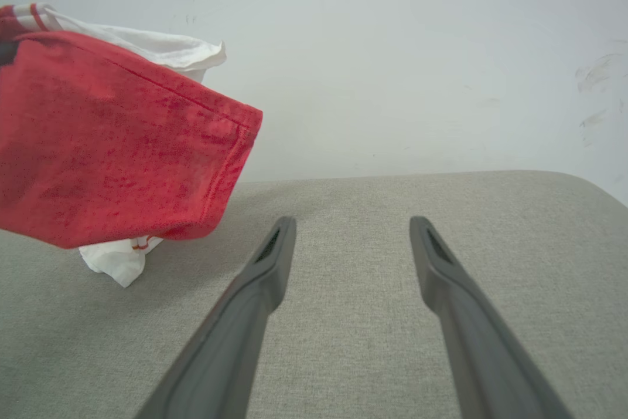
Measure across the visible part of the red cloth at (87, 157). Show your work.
True span ≈ 15.8 cm
Endpoints: (56, 245), (126, 51)
Span in the image = sqrt((126 - 56)^2 + (245 - 51)^2) = 206 px
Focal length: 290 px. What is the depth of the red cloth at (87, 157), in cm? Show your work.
Distance = focal length * true span / span in the image = 290 * 15.8 / 206 = 22.2 cm
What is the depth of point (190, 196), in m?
0.262
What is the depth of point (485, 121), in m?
0.568
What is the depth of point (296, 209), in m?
0.386
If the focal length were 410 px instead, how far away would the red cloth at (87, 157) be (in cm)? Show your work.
Distance = focal length * true span / span in the image = 410 * 15.8 / 206 = 31.4 cm
